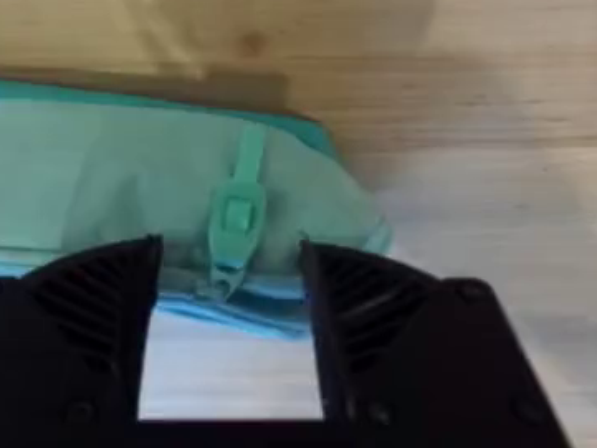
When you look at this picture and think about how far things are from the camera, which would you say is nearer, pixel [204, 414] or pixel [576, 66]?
Pixel [576, 66].
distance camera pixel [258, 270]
0.206 metres.
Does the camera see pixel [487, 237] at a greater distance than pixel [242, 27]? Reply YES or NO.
YES.
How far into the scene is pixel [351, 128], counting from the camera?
0.271 metres.
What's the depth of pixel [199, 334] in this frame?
0.337 metres.
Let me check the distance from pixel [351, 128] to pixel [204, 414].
0.206 metres.
